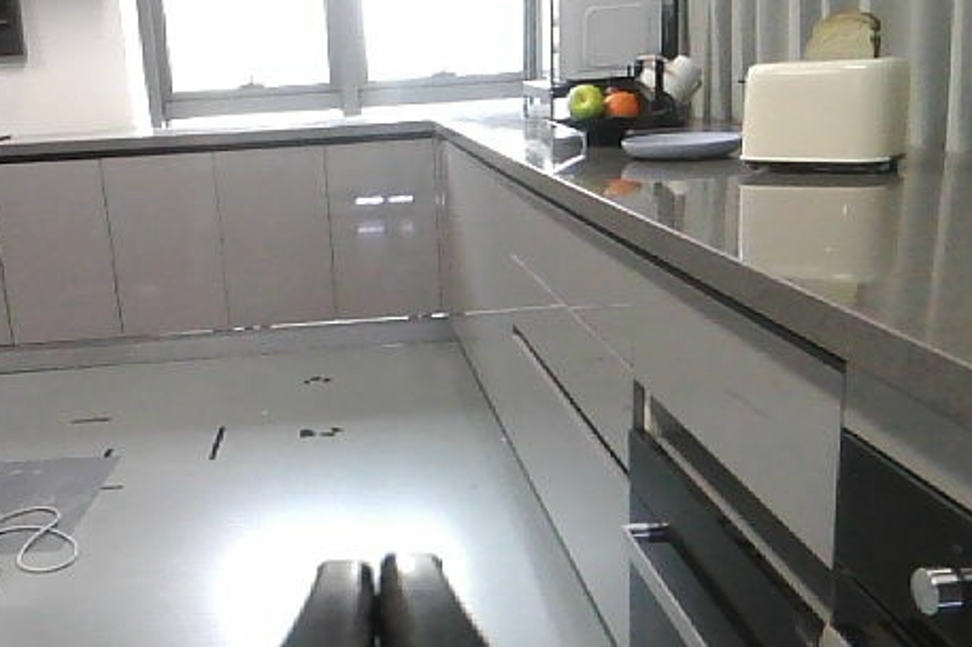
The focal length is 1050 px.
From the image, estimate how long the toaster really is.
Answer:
0.23 m
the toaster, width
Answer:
0.14 m
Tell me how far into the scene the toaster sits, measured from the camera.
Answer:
1.49 m
